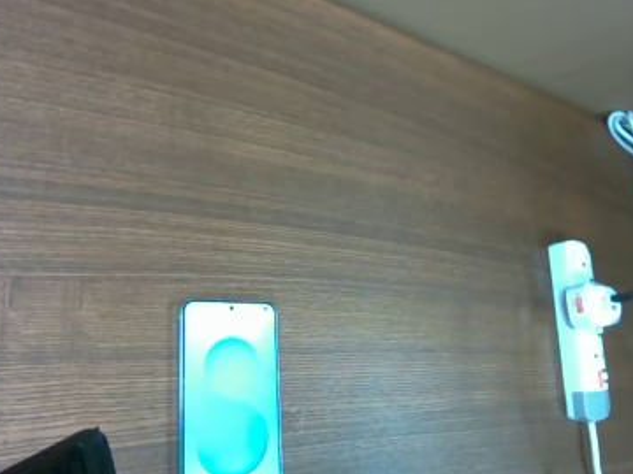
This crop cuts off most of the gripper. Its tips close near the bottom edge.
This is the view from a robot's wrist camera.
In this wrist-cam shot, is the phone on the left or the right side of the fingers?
left
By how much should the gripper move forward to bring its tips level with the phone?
21.0 centimetres
